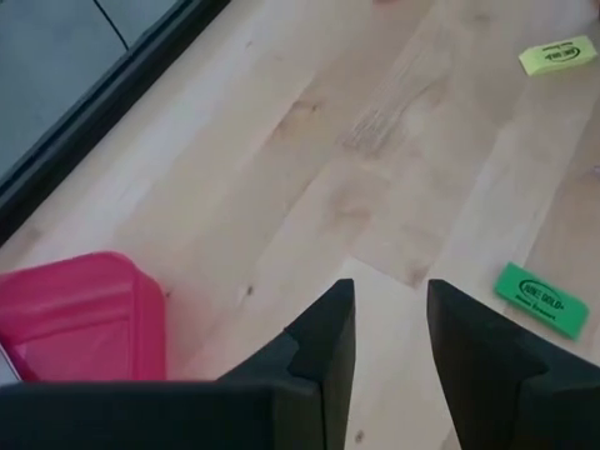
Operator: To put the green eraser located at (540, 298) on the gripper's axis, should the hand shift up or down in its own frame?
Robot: Move down.
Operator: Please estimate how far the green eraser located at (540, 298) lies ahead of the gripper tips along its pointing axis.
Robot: Looks like 9.6 cm.
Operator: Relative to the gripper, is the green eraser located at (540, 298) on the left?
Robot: No
